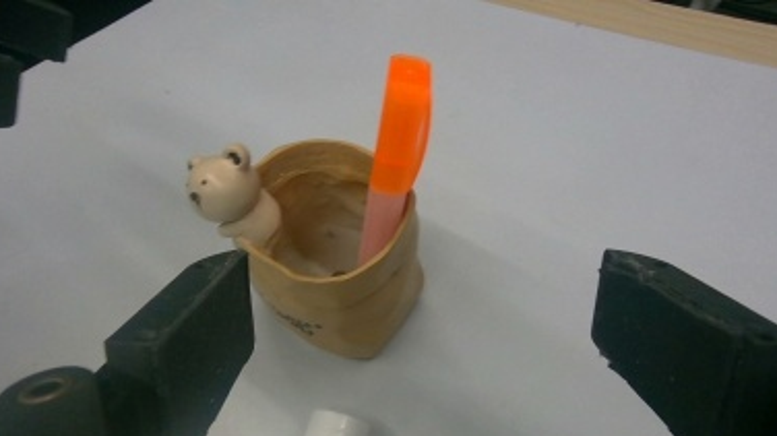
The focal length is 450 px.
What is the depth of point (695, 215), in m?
0.241
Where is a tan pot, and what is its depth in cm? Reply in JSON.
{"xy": [344, 304], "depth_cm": 16.8}
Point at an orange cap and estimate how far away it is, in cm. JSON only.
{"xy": [406, 122], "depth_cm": 14.0}
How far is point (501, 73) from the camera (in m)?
0.333
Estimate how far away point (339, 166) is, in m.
0.199
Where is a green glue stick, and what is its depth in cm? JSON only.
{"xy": [337, 432], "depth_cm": 17.6}
